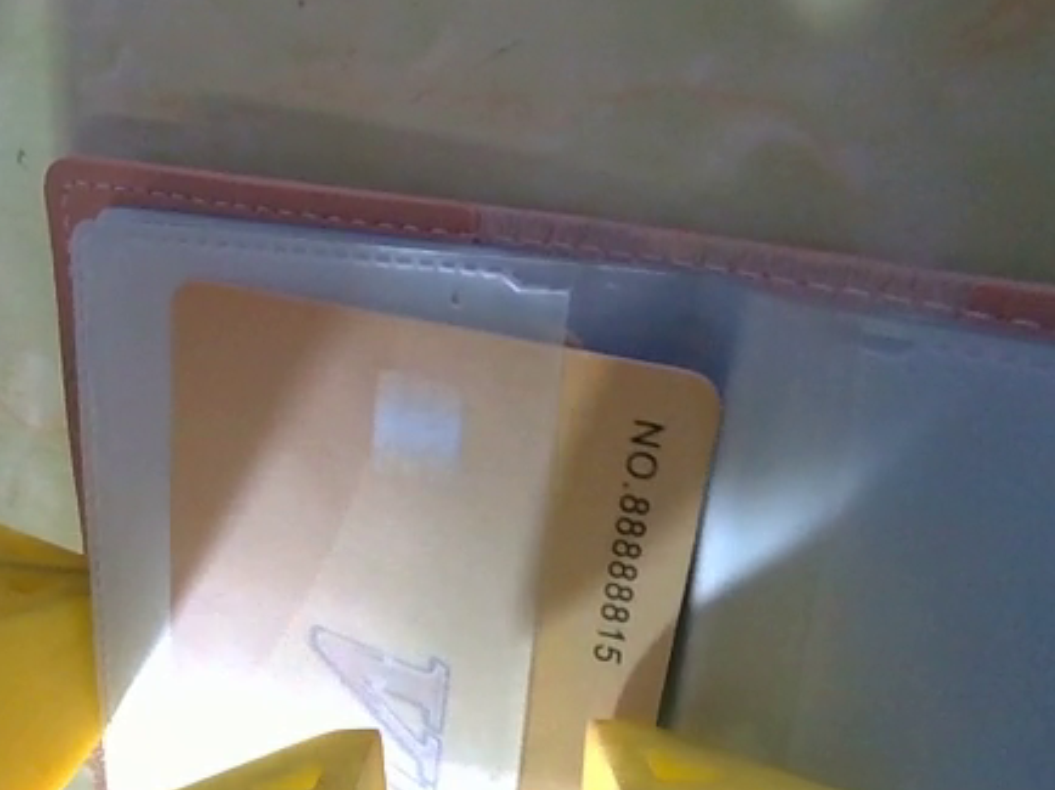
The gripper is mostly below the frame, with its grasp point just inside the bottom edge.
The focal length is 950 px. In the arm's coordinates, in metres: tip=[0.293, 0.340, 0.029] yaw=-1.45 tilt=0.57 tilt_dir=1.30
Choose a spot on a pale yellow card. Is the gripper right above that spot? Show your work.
Pale yellow card: at (414, 521)
Spot straight below the gripper: (507, 748)
Error right in the image ≈ -0.009 m
Error up in the image ≈ 0.023 m
Image right, in the arm's axes = (cos(yaw), sin(yaw)) = (cos(-1.45), sin(-1.45)) = (0.121, -0.993)
Image up, in the arm's axes = (-sin(yaw), cos(yaw)) = (0.993, 0.121)
Move = error right · image right + error up · image up = -0.009 · (0.121, -0.993) + 0.023 · (0.993, 0.121) = (0.022, 0.012) m
Goal = tip + move = (0.293, 0.340) + (0.022, 0.012) = (0.315, 0.352) m
Length of the move = √(0.022² + 0.012²) = 0.025 m
Lined up (within 0.02 m)? 0.025 ≥ 0.02, so no
